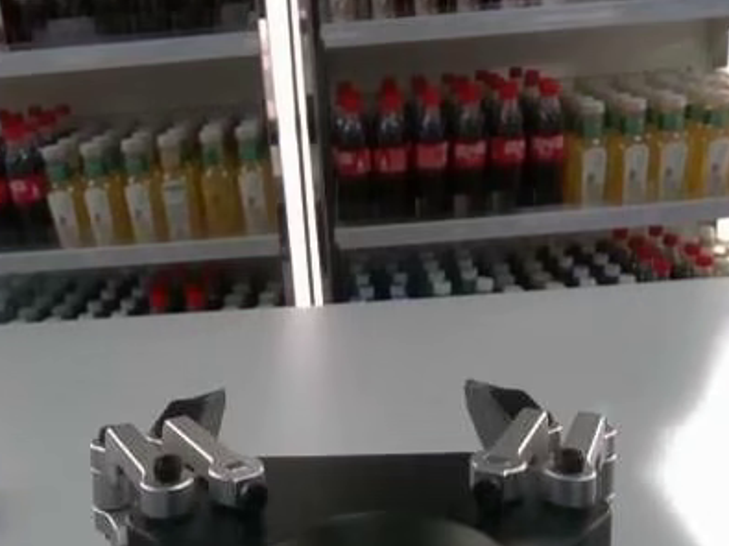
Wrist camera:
How far back from the lens is the point at (203, 109)?
[A] 232.7 cm [B] 137.5 cm

B

i need the depth for the point at (286, 161)
[A] 98.7 cm [B] 198.3 cm

A

Is the point at (574, 255) located more distant from the camera compared to the point at (135, 259)?
[A] Yes [B] No

A

Along the viewing direction, how far away is the point at (128, 24)?
[A] 105.9 cm [B] 73.0 cm

A

Give me the difference in range between the point at (517, 253) and the point at (15, 465), the first being farther.
[A] 102.0 cm [B] 436.4 cm [C] 902.9 cm [D] 210.9 cm

A

Quick check: how far is the point at (286, 161) from the point at (128, 24)?
[A] 87.6 cm [B] 40.5 cm

B

If I drew a straight line from the point at (135, 259) to the point at (517, 253), how long would it be?
[A] 83.4 cm [B] 42.2 cm

A

